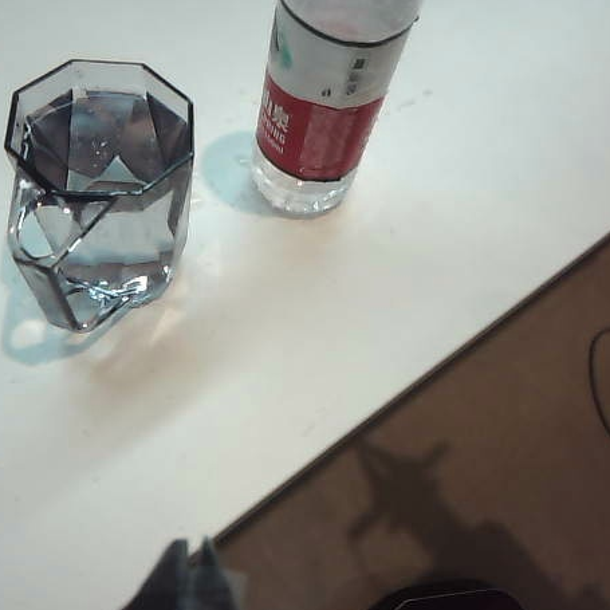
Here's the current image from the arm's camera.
What left-right shift would put the TCP in line with the bottle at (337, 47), in cm? Positive means right.
+4.6

How far forward along the tool axis does the bottle sit relative to the gripper's fingertips, in cm?
23.6

by how far is the bottle above or below the gripper axis in the wrist cam image
(Unit: cm) Count up as positive.
+5.4

